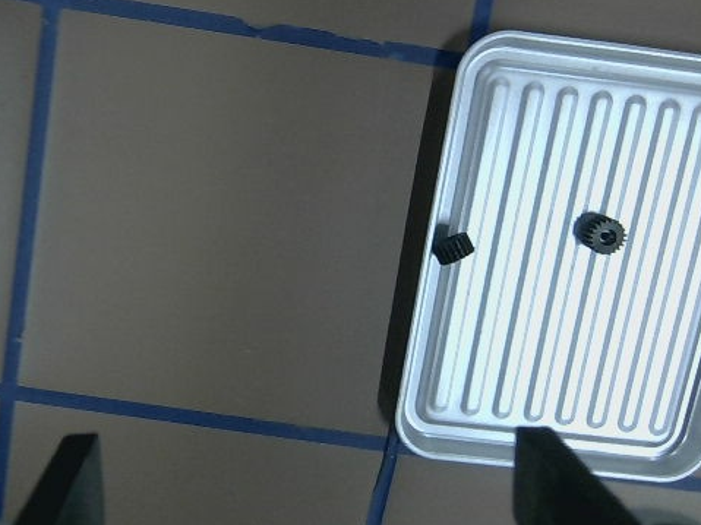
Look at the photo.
gripper-frame offset to the bearing gear - Right by 7.7 in, up by 0.5 in, forward by 9.7 in
the tray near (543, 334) depth along approach from the fingertips - 10.1 in
the tray side-to-side offset from the jaws - Right by 6.6 in
